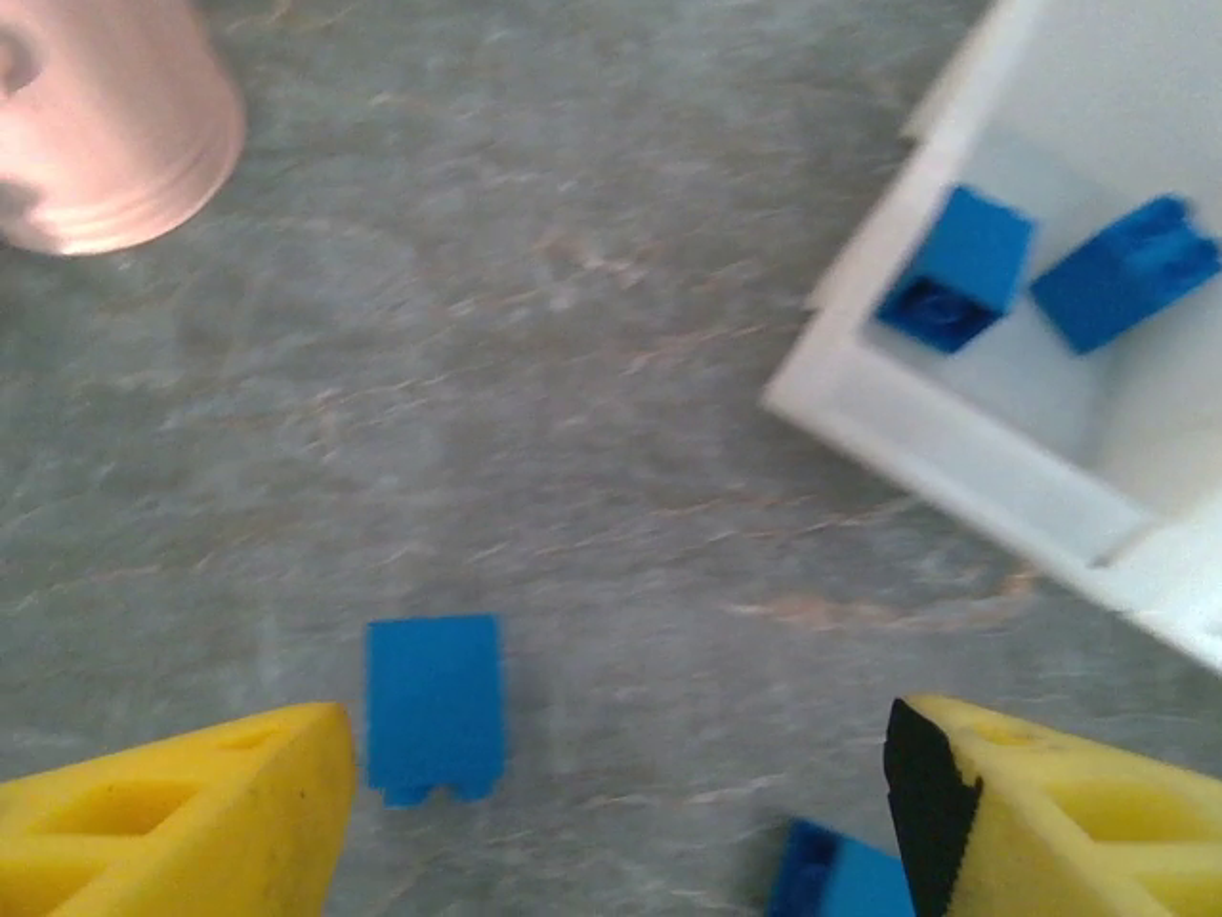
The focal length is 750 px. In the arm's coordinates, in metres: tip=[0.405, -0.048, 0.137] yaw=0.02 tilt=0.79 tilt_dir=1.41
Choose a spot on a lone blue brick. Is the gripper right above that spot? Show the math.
Lone blue brick: at (436, 703)
Where the gripper would land: (535, 724)
Error right in the picture ≈ -0.026 m
Error up in the picture ≈ 0.006 m
Picture right, in the arm's axes = (cos(yaw), sin(yaw)) = (cos(0.02), sin(0.02)) = (1.000, 0.020)
Picture up, in the arm's axes = (-sin(yaw), cos(yaw)) = (-0.020, 1.000)
Move = error right × picture right + error up × picture up = -0.026 × (1.000, 0.020) + 0.006 × (-0.020, 1.000) = (-0.026, 0.005) m
Target = tip + move = (0.405, -0.048) + (-0.026, 0.005) = (0.379, -0.043) m
Length of the move = √((-0.026)² + 0.005²) = 0.026 m
Lined up (within 0.02 m)? 0.026 ≥ 0.02, so no
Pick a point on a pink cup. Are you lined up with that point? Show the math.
Pink cup: at (92, 119)
Where the gripper would land: (535, 724)
Error right in the picture ≈ -0.122 m
Error up in the picture ≈ 0.149 m
Picture right, in the arm's axes = (cos(yaw), sin(yaw)) = (cos(0.02), sin(0.02)) = (1.000, 0.020)
Picture up, in the arm's axes = (-sin(yaw), cos(yaw)) = (-0.020, 1.000)
Move = error right × picture right + error up × picture up = -0.122 × (1.000, 0.020) + 0.149 × (-0.020, 1.000) = (-0.125, 0.147) m
Target = tip + move = (0.405, -0.048) + (-0.125, 0.147) = (0.280, 0.099) m
Length of the move = √((-0.125)² + 0.147²) = 0.193 m
Lined up (within 0.02 m)? 0.193 ≥ 0.02, so no
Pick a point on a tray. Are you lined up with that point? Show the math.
Tray: at (993, 449)
Where the gripper would land: (535, 724)
Error right in the picture ≈ 0.121 m
Error up in the picture ≈ 0.072 m
Picture right, in the arm's axes = (cos(yaw), sin(yaw)) = (cos(0.02), sin(0.02)) = (1.000, 0.020)
Picture up, in the arm's axes = (-sin(yaw), cos(yaw)) = (-0.020, 1.000)
Move = error right × picture right + error up × picture up = 0.121 × (1.000, 0.020) + 0.072 × (-0.020, 1.000) = (0.120, 0.074) m
Target = tip + move = (0.405, -0.048) + (0.120, 0.074) = (0.525, 0.026) m
Length of the move = √(0.120² + 0.074²) = 0.141 m
Lined up (within 0.02 m)? 0.141 ≥ 0.02, so no
